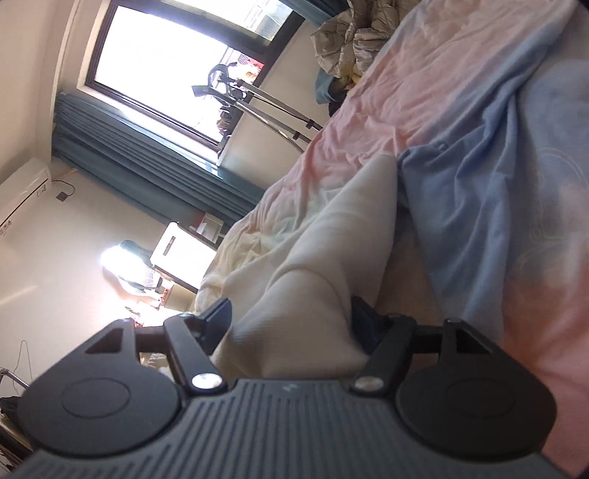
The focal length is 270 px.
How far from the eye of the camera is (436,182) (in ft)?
0.64

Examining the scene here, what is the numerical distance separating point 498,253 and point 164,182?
2.10 metres

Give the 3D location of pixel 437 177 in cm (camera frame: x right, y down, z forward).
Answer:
(12.1, -4.9, 19.6)

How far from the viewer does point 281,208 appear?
19.00 inches

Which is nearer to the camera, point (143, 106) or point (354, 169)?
point (354, 169)

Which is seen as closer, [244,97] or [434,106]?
[434,106]

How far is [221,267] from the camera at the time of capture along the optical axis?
646mm

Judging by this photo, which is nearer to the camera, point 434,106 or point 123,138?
point 434,106

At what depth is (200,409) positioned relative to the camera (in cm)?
4.7

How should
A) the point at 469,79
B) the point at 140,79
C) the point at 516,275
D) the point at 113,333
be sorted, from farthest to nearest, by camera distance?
the point at 140,79 > the point at 469,79 > the point at 516,275 > the point at 113,333

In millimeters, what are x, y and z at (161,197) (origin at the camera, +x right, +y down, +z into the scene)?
(-986, -315, 1972)

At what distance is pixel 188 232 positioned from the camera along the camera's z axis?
1.54 meters

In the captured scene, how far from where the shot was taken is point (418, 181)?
0.702ft

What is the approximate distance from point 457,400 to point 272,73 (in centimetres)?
173.7

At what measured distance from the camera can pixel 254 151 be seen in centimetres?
176.4

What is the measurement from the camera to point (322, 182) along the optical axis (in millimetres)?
412

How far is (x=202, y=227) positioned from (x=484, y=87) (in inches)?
72.11

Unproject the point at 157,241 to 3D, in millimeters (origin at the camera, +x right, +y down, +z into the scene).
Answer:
(-1036, 30, 2001)

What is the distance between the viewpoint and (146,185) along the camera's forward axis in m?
1.93

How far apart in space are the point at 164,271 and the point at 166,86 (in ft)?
4.42

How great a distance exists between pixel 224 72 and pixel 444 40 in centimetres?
106.4

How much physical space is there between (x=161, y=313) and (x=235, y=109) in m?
1.41

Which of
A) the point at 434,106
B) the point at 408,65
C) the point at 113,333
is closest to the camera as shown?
the point at 113,333
